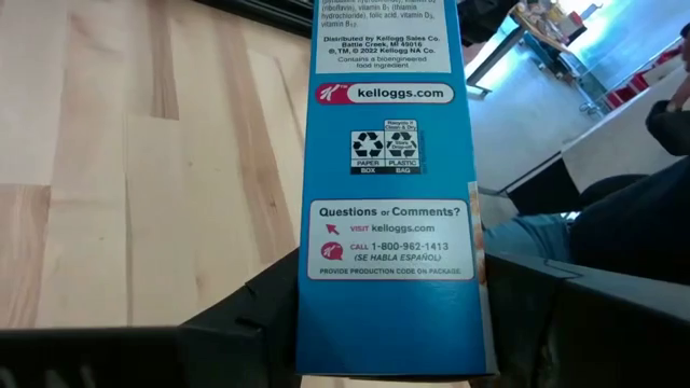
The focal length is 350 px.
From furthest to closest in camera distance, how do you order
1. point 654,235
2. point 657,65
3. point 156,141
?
1. point 657,65
2. point 654,235
3. point 156,141

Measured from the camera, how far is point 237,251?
11.43 inches

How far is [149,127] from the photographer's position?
1.017ft

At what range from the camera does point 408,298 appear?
75 mm

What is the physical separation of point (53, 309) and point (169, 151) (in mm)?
150

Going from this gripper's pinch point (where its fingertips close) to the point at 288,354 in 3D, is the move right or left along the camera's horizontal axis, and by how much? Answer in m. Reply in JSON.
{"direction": "left", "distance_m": 0.022}

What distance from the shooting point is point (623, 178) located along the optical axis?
922 millimetres

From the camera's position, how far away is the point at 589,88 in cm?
346.7

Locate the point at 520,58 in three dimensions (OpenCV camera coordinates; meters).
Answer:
(1.889, -1.525, 3.810)

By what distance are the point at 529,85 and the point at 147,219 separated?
4.06m

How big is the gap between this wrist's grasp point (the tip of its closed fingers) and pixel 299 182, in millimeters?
272

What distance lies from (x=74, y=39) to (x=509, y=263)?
410 mm

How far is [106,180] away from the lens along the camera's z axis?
0.26 metres

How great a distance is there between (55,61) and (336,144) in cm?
34.2

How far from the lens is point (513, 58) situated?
3.75 meters

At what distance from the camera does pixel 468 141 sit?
0.09 metres

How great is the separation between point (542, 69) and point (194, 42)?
4387 millimetres

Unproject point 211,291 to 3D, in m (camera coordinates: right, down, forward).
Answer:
(-0.103, 0.071, 0.261)

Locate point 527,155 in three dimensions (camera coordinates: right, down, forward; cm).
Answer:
(147.7, -34.2, 286.1)

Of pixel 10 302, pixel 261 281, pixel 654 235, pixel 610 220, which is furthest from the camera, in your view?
pixel 610 220

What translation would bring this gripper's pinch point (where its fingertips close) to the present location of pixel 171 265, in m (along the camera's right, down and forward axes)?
(-0.141, 0.032, 0.147)

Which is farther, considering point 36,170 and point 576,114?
point 576,114

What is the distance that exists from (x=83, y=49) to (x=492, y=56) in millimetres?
2916

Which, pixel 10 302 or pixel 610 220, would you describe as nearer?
pixel 10 302

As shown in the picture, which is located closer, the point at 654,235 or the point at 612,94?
the point at 654,235

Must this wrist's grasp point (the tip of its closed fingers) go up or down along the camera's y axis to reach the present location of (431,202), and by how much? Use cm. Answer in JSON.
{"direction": "up", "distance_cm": 1.8}

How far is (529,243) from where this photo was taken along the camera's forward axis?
742mm
